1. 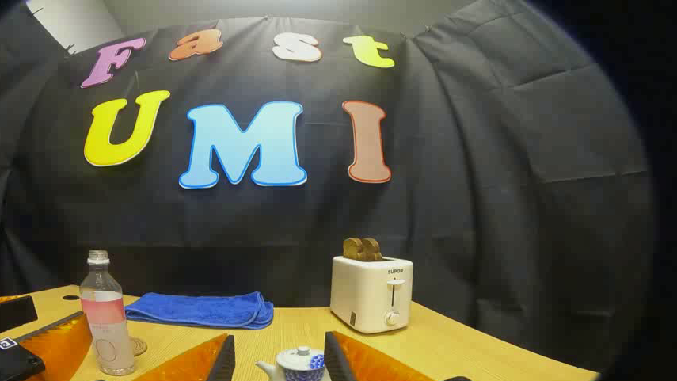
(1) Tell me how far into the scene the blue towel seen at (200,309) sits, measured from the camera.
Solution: about 447 mm
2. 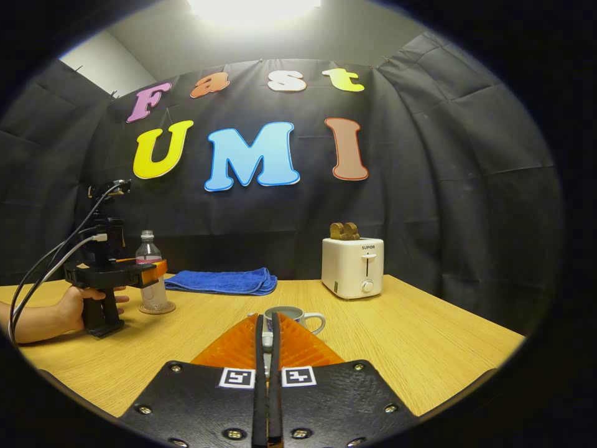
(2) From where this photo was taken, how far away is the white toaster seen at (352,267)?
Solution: about 454 mm
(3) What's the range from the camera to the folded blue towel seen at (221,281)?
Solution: about 540 mm
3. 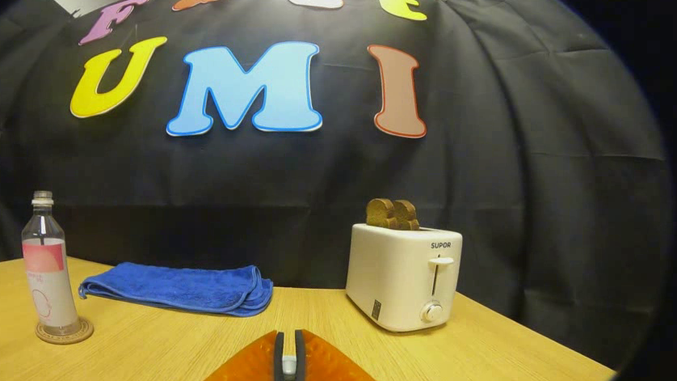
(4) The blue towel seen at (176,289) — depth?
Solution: about 339 mm
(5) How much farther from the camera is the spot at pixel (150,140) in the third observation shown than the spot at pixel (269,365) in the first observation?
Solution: 256 mm
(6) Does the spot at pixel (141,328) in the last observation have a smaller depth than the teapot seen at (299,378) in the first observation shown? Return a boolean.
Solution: false
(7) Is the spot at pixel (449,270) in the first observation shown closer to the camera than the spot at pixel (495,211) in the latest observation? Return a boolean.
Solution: false
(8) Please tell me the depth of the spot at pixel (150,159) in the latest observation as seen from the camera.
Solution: about 457 mm
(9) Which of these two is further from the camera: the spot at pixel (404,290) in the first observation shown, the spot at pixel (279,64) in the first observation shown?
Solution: the spot at pixel (279,64) in the first observation shown
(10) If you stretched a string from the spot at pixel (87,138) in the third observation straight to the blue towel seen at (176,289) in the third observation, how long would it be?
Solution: about 512 mm
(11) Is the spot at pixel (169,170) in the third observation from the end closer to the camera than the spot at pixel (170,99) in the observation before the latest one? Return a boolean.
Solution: true
